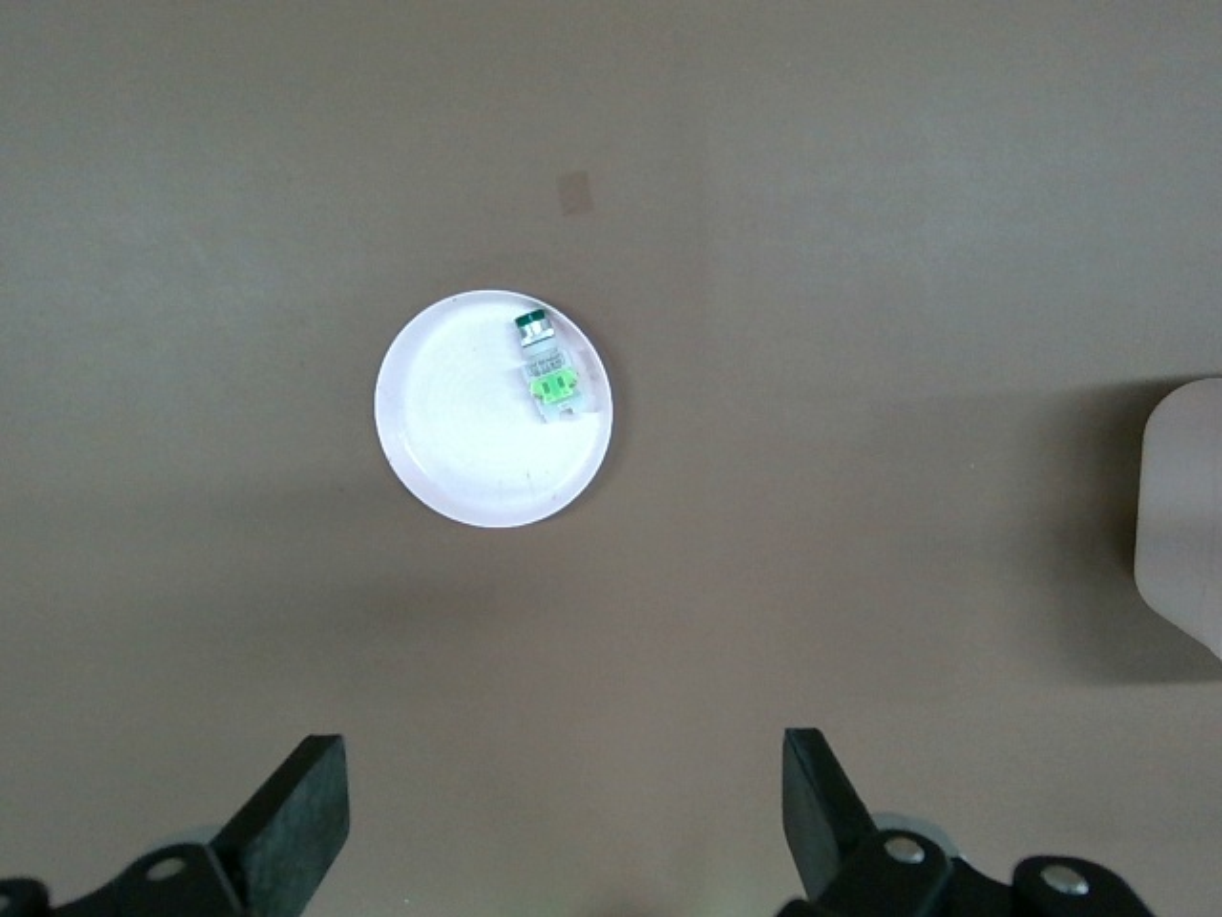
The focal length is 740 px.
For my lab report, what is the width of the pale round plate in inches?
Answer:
About 7.3 inches across.
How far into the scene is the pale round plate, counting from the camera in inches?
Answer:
About 23.5 inches.
